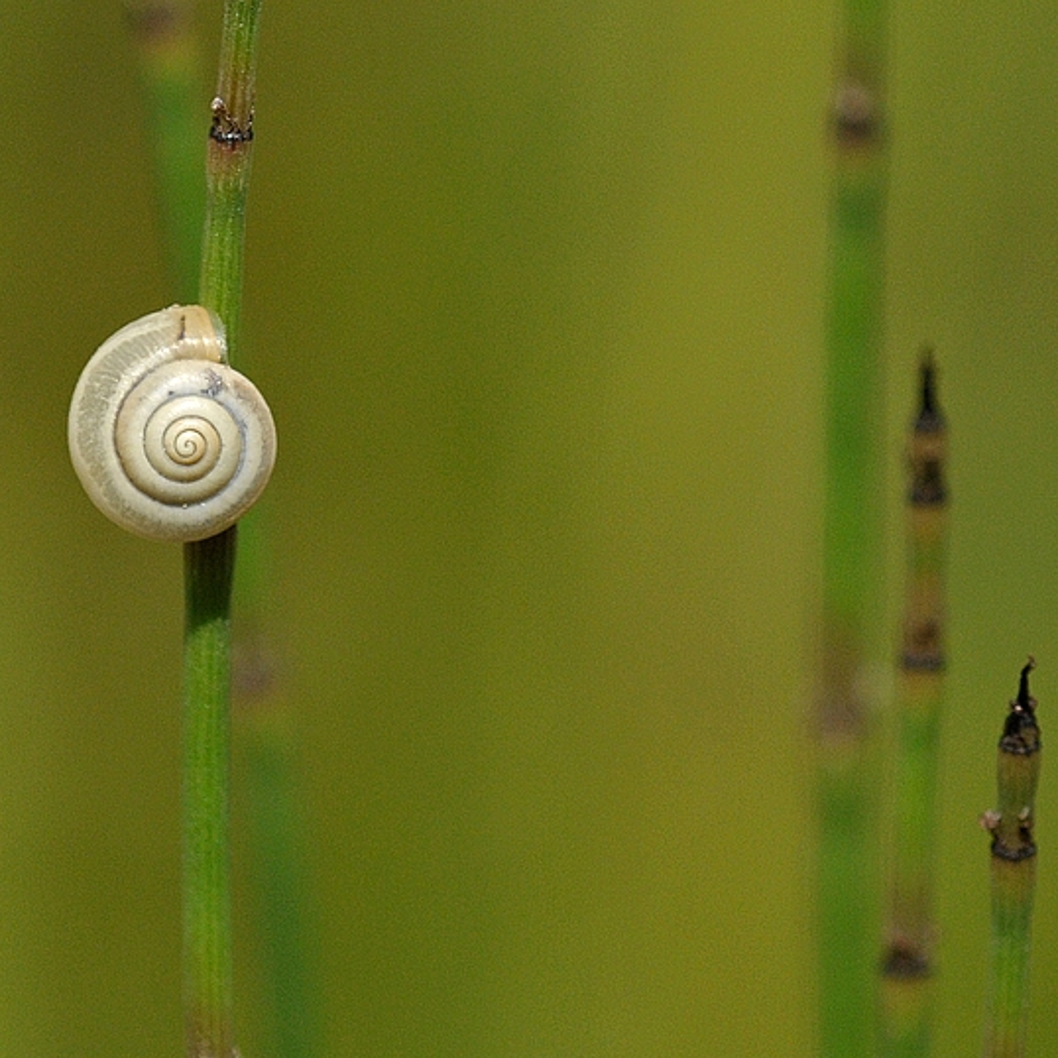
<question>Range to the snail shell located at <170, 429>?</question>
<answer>about 7 in</answer>
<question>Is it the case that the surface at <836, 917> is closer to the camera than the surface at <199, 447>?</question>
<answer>no</answer>
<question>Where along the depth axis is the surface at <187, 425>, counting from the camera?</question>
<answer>about 7 in</answer>
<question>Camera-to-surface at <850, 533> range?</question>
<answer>about 9 in</answer>
